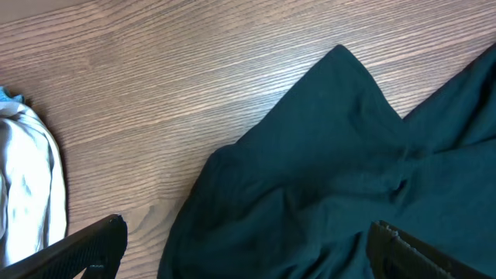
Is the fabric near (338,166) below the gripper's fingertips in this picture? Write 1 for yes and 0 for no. 0
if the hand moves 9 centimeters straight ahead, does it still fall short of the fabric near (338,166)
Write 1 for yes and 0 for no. 1
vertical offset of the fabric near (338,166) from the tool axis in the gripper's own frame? down: 7.4 centimeters
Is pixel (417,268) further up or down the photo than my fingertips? down
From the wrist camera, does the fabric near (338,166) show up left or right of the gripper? right
